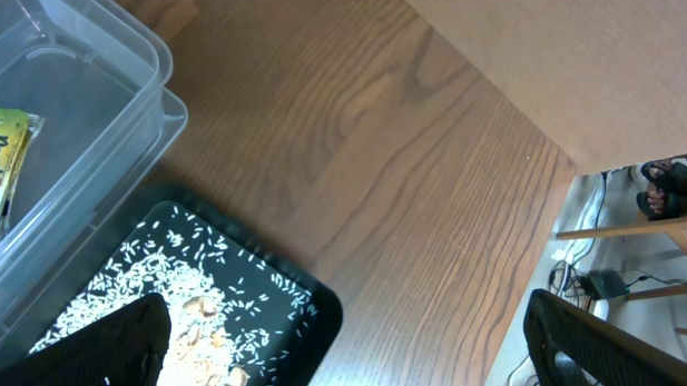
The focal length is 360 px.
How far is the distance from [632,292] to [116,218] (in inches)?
83.16

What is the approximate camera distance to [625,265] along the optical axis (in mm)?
1691

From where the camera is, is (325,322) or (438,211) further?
(438,211)

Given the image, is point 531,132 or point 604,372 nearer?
point 604,372

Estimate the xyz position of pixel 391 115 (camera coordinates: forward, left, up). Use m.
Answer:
(0.388, -0.052, 0.084)

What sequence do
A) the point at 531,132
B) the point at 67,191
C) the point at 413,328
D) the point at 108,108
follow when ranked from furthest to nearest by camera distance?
1. the point at 531,132
2. the point at 413,328
3. the point at 108,108
4. the point at 67,191

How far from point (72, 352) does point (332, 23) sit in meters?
0.379

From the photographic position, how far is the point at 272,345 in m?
0.305

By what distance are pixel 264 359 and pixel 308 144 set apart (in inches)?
7.73

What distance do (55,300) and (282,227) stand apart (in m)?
0.176

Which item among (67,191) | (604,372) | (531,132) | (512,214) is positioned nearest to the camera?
(604,372)

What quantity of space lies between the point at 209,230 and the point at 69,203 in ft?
0.351

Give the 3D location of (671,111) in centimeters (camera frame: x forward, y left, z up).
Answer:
(35.1, -32.0, 7.9)

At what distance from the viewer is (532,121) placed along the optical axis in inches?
18.21

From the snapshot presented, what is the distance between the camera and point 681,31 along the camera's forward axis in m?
0.297

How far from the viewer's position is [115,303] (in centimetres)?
27.1

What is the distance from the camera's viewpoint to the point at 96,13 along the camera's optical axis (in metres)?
0.220

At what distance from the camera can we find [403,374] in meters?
0.349

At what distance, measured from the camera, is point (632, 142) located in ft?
1.322

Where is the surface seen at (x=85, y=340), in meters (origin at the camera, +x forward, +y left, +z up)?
(0.070, 0.051, -0.029)

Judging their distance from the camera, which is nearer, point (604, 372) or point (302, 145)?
point (604, 372)

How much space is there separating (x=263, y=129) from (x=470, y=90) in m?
0.255

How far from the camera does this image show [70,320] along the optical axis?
0.852ft
